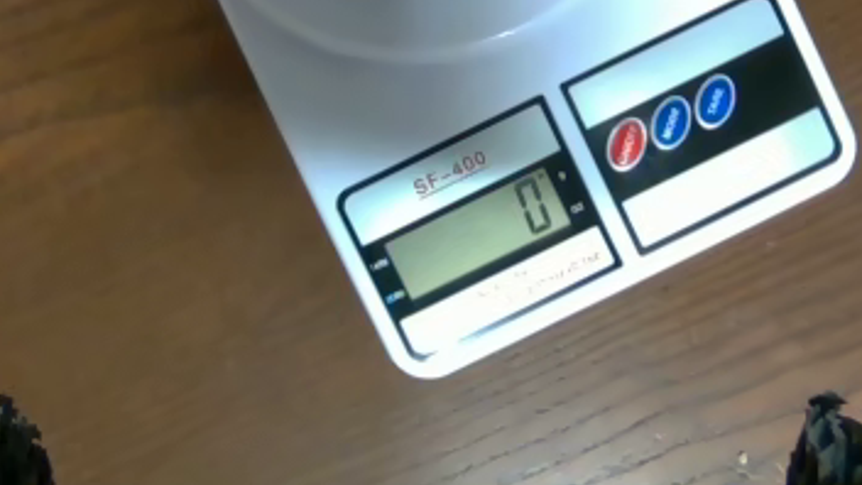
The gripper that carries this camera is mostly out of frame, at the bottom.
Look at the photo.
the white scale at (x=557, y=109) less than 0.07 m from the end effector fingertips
No
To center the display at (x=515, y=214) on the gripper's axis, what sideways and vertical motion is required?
Right by 0.03 m, down by 0.04 m
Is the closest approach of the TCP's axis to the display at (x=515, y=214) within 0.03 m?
No
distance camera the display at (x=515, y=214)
0.23 m
